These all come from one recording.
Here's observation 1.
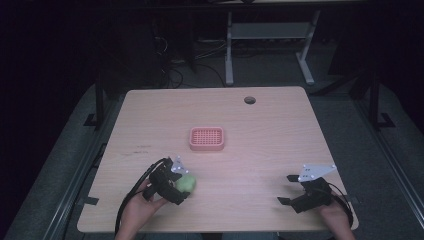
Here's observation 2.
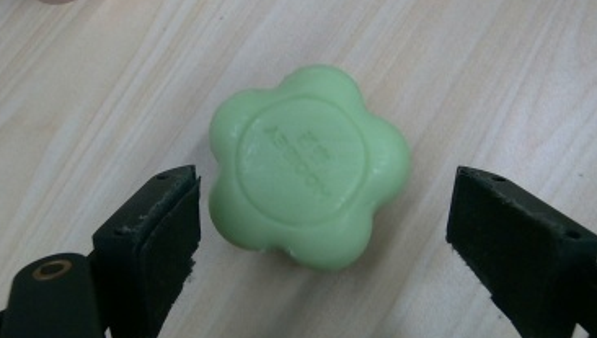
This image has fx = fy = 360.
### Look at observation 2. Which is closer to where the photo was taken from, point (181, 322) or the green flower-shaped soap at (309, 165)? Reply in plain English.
The green flower-shaped soap at (309, 165).

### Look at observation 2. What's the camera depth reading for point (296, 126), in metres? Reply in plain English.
It's roughly 0.106 m from the lens.

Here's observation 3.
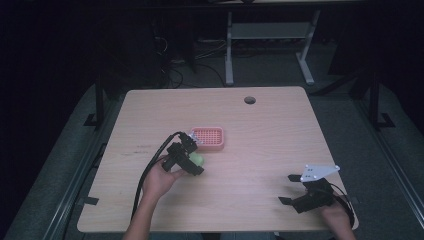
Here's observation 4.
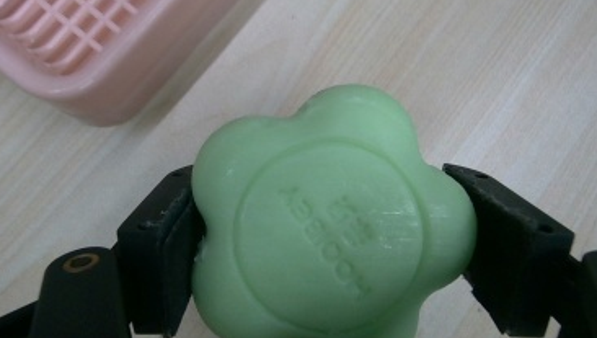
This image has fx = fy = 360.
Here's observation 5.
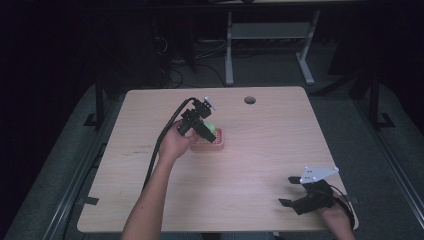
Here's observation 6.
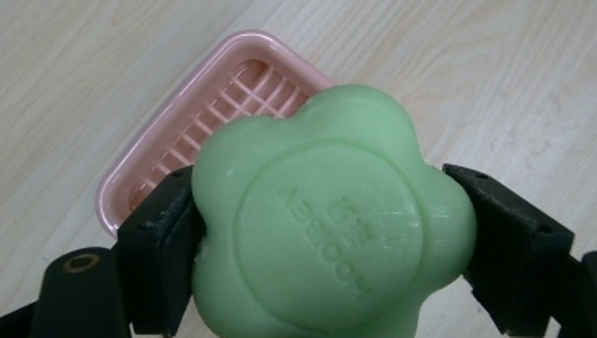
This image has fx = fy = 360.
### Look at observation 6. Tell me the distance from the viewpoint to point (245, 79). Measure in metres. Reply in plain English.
I'd estimate 0.187 m.

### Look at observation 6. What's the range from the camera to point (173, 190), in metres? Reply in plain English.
Maybe 0.079 m.

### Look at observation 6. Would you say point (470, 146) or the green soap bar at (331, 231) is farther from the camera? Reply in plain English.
I think point (470, 146).

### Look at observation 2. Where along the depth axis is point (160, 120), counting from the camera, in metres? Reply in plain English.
That's 0.147 m.

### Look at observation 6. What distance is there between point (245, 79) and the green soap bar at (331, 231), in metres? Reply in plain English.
Around 0.136 m.

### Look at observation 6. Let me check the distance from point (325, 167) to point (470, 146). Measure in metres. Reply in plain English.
Around 0.165 m.

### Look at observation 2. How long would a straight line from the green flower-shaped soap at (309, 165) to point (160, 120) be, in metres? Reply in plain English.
roughly 0.077 m

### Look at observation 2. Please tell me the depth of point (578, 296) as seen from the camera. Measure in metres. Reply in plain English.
The camera is 0.066 m from point (578, 296).

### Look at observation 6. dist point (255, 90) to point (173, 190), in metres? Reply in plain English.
0.120 m

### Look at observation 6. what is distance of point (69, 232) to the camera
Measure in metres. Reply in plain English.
I'd estimate 0.191 m.

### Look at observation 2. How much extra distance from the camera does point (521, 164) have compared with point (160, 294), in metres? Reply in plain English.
I'd say 0.063 m.

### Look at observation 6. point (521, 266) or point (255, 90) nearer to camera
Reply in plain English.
Point (521, 266).

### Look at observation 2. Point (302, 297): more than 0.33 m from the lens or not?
No.

